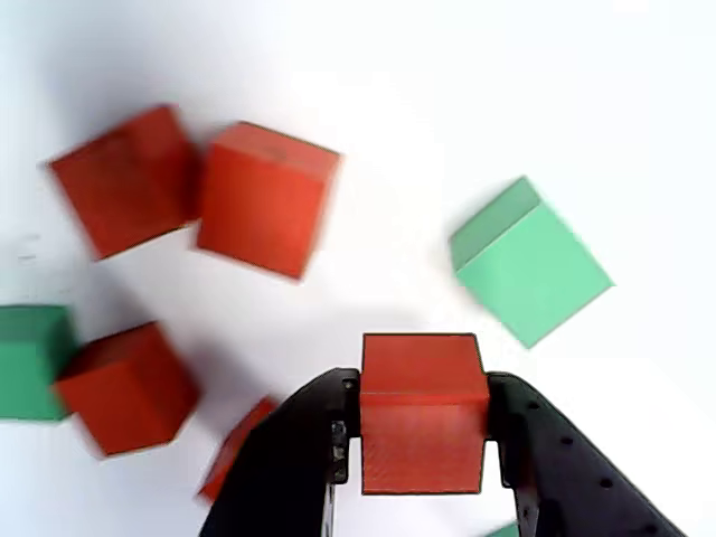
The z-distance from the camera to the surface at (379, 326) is 13.5cm.
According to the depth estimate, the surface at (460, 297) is 13.1cm from the camera.
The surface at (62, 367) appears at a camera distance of 11.9cm.
